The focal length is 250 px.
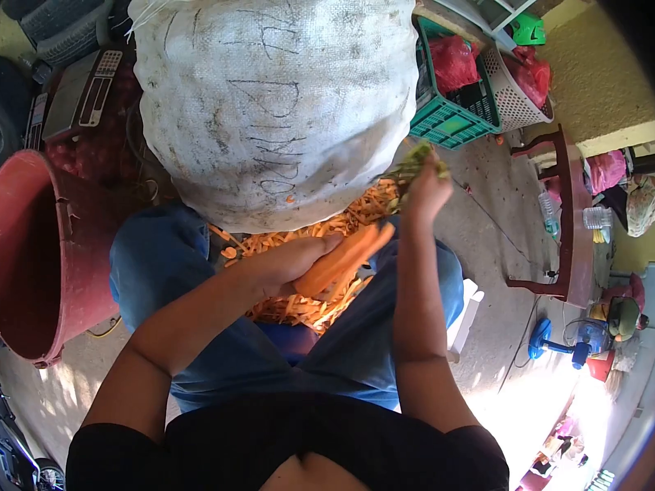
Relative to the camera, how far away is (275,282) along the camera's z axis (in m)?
0.263

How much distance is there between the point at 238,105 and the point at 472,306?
118.2 centimetres

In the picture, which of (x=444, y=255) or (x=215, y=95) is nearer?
(x=215, y=95)

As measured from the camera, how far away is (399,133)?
0.412 meters

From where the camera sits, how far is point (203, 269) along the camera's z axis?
1.195 feet

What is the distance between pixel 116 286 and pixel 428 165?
1.575 ft

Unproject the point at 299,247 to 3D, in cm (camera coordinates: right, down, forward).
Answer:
(-2.8, 0.2, 25.5)

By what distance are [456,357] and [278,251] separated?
108.8 centimetres

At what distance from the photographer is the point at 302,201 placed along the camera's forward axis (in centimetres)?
45.1

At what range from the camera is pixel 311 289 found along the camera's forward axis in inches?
10.80

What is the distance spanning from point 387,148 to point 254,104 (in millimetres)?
266

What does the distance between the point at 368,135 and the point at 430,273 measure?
0.733 feet

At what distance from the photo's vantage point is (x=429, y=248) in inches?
12.86

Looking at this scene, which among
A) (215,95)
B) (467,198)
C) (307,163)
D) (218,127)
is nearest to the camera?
(215,95)

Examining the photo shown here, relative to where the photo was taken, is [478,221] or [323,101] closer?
[323,101]

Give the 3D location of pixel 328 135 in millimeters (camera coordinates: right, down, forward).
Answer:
(4, -149, 319)

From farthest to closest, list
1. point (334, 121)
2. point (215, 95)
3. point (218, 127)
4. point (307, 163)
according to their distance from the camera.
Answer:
point (307, 163), point (334, 121), point (218, 127), point (215, 95)

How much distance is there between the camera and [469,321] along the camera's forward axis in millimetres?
1015

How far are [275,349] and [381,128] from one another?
41.3cm

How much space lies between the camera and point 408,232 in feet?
1.093

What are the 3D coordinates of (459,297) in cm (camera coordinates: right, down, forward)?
(24.0, 9.0, 40.4)

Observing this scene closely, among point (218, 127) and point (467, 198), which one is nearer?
point (218, 127)

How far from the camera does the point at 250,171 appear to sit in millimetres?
336
